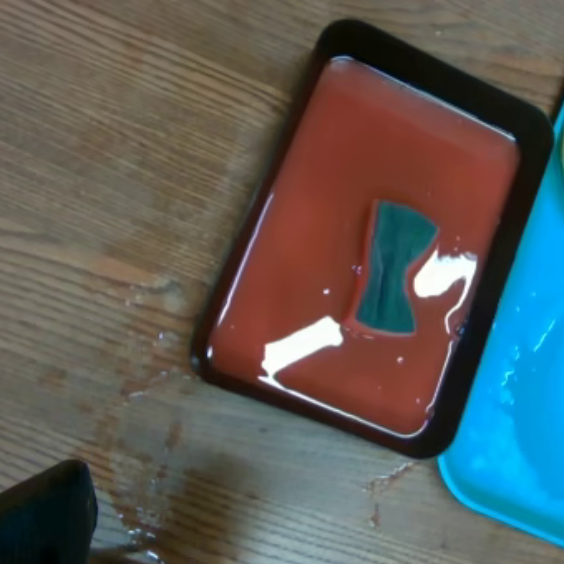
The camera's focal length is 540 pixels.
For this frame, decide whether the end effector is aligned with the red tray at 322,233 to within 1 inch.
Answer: no
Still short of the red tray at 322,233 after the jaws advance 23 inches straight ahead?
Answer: no
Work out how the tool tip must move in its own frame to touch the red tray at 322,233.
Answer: 1.0 inches left, 2.2 inches down, 12.0 inches forward
